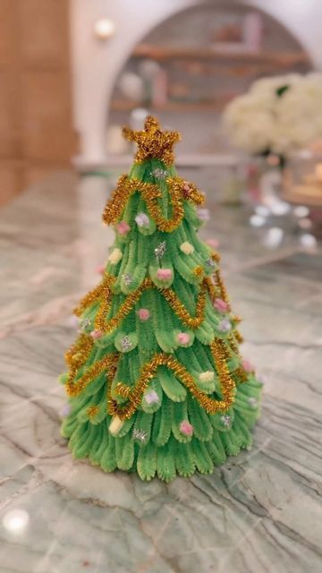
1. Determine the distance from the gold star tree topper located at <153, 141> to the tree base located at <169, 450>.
0.214 metres.
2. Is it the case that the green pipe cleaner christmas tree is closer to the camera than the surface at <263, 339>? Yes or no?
Yes.
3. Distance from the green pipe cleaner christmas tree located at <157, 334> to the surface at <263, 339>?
0.281 metres.
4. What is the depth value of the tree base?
0.657 metres.
